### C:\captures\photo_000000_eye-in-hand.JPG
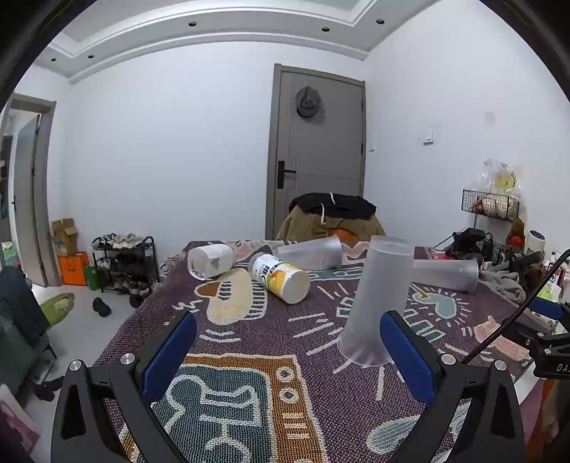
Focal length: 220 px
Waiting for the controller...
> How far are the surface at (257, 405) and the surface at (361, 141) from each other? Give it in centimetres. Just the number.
210.8
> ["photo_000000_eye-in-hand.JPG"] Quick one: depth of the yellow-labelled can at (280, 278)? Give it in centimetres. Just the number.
37.1
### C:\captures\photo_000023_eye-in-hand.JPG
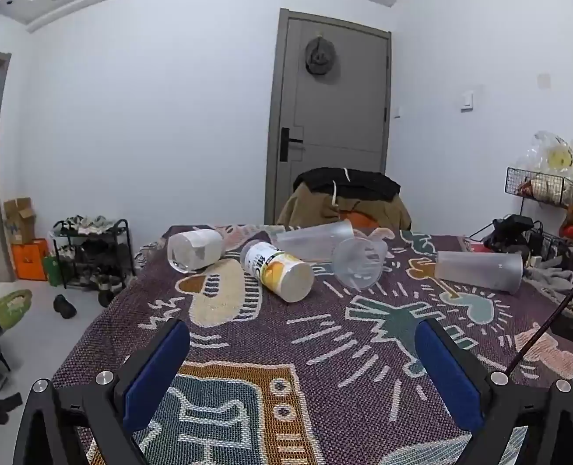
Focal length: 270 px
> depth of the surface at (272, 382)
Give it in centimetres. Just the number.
23.1
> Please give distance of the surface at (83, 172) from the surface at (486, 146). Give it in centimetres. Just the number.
250.6
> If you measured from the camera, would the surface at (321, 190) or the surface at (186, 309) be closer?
surface at (186, 309)
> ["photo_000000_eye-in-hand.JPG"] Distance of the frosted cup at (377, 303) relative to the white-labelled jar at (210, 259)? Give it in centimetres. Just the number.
32.5
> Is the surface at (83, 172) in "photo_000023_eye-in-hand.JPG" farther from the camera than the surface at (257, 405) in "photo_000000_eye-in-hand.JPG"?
Yes.
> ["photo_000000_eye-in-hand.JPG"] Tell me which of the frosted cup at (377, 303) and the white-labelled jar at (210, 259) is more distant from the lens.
white-labelled jar
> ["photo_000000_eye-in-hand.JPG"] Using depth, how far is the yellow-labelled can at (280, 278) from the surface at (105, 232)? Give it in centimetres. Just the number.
212.7
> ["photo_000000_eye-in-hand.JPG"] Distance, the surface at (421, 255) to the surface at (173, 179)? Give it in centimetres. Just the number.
180.5
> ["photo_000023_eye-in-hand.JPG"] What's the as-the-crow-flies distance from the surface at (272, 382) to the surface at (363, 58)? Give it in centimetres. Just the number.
211.5
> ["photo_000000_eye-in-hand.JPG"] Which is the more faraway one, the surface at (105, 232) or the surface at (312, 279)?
surface at (105, 232)
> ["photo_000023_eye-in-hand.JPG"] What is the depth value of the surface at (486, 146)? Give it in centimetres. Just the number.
93.5
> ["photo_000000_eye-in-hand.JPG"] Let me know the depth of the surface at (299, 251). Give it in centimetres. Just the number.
52.6
